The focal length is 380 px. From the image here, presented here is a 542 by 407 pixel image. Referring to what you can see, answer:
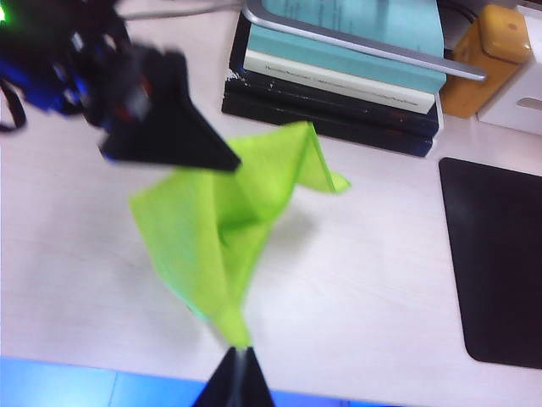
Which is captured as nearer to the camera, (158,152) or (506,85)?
(158,152)

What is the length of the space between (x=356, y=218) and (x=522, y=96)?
309 millimetres

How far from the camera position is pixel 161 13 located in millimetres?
574

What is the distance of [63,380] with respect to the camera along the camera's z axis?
950 millimetres

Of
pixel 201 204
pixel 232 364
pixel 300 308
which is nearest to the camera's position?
pixel 232 364

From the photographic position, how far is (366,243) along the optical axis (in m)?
0.464

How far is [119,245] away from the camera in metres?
0.403

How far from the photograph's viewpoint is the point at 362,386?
38.6cm

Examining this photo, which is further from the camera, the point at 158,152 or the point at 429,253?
the point at 429,253

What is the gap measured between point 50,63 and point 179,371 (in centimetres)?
28.6

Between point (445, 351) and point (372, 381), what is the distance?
3.75 inches

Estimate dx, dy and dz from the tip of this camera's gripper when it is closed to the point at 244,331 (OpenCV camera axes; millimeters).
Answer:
(-22, 89, 281)

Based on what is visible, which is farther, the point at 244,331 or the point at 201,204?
the point at 244,331

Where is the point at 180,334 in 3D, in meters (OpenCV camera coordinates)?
(-0.092, 0.128, 0.374)

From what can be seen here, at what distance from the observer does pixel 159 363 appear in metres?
0.359

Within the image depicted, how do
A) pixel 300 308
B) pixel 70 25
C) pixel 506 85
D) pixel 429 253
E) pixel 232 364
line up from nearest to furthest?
pixel 232 364, pixel 70 25, pixel 300 308, pixel 429 253, pixel 506 85

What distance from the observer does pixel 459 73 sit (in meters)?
0.491

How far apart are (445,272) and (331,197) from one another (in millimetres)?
164

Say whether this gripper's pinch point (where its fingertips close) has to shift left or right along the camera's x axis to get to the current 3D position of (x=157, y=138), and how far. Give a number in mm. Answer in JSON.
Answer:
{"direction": "left", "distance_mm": 53}

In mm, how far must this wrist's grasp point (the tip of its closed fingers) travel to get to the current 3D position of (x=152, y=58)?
132

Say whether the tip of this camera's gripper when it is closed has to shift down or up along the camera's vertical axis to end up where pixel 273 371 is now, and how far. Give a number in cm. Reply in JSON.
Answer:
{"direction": "down", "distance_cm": 12.7}

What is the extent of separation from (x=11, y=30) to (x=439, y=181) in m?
0.503

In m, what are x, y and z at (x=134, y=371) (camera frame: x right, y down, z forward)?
(-0.129, 0.154, 0.352)

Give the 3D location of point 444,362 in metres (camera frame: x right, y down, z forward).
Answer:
(0.180, 0.172, 0.415)

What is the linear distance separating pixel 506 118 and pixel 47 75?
61.8 centimetres

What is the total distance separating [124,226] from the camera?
413mm

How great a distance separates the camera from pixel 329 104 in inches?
19.59
